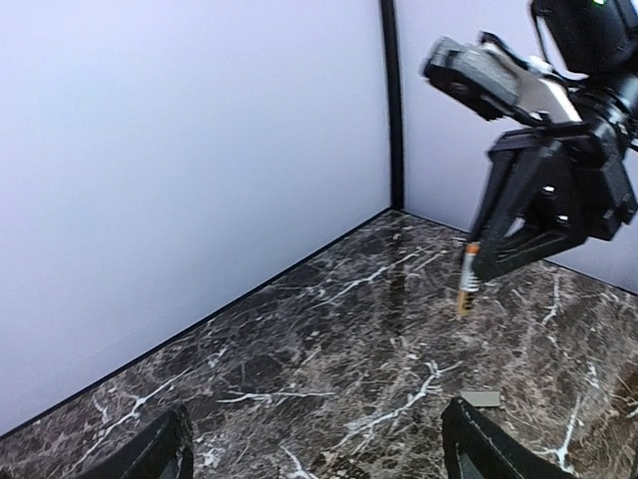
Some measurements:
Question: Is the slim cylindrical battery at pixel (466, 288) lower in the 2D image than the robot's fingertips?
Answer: no

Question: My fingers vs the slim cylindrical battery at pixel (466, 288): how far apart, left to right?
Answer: 84 millimeters to the right

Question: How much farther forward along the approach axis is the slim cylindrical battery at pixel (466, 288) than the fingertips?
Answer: 89 millimeters

